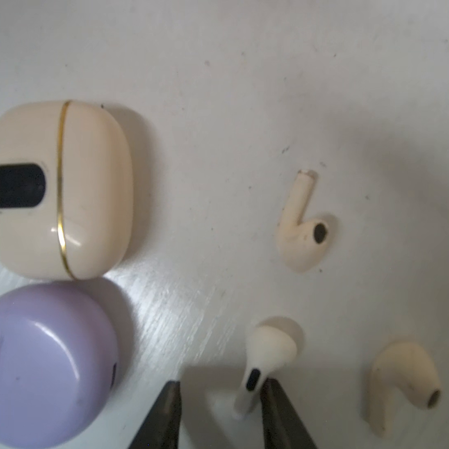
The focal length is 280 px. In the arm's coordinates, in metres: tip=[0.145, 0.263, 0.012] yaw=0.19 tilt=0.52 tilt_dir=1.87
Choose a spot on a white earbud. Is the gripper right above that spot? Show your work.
White earbud: at (265, 354)
Going straight down, the gripper lands at: (219, 390)
Offset right in the image ~ 0.016 m
Offset up in the image ~ 0.013 m
Image right, in the arm's axes = (cos(yaw), sin(yaw)) = (cos(0.19), sin(0.19)) = (0.982, 0.189)
Image up, in the arm's axes = (-sin(yaw), cos(yaw)) = (-0.189, 0.982)
Move = offset right * image right + offset up * image up = 0.016 * (0.982, 0.189) + 0.013 * (-0.189, 0.982) = (0.013, 0.016) m
Goal = tip + move = (0.145, 0.263) + (0.013, 0.016) = (0.158, 0.279) m
Length of the move = sqrt(0.013**2 + 0.016**2) = 0.021 m
Lined up (within 0.02 m)? 0.021 >= 0.02, so no
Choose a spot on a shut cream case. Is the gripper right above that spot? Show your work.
Shut cream case: at (55, 192)
Going straight down, the gripper lands at: (219, 390)
Offset right in the image ~ -0.046 m
Offset up in the image ~ 0.063 m
Image right, in the arm's axes = (cos(yaw), sin(yaw)) = (cos(0.19), sin(0.19)) = (0.982, 0.189)
Image up, in the arm's axes = (-sin(yaw), cos(yaw)) = (-0.189, 0.982)
Move = offset right * image right + offset up * image up = -0.046 * (0.982, 0.189) + 0.063 * (-0.189, 0.982) = (-0.057, 0.053) m
Goal = tip + move = (0.145, 0.263) + (-0.057, 0.053) = (0.088, 0.316) m
Length of the move = sqrt((-0.057)**2 + 0.053**2) = 0.078 m
Lined up (within 0.02 m)? 0.078 >= 0.02, so no
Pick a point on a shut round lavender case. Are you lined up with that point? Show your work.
Shut round lavender case: at (39, 374)
Going straight down, the gripper lands at: (219, 390)
Offset right in the image ~ -0.053 m
Offset up in the image ~ 0.012 m
Image right, in the arm's axes = (cos(yaw), sin(yaw)) = (cos(0.19), sin(0.19)) = (0.982, 0.189)
Image up, in the arm's axes = (-sin(yaw), cos(yaw)) = (-0.189, 0.982)
Move = offset right * image right + offset up * image up = -0.053 * (0.982, 0.189) + 0.012 * (-0.189, 0.982) = (-0.054, 0.002) m
Goal = tip + move = (0.145, 0.263) + (-0.054, 0.002) = (0.091, 0.265) m
Length of the move = sqrt((-0.054)**2 + 0.002**2) = 0.054 m
Lined up (within 0.02 m)? 0.054 >= 0.02, so no
